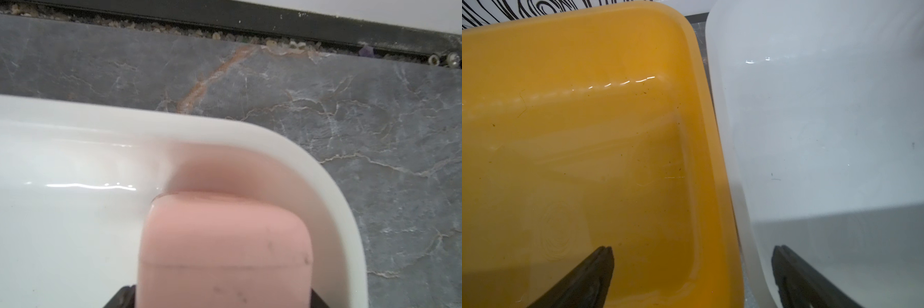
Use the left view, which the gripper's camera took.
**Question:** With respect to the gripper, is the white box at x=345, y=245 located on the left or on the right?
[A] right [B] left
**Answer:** A

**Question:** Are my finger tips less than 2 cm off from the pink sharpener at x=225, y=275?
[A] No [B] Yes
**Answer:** A

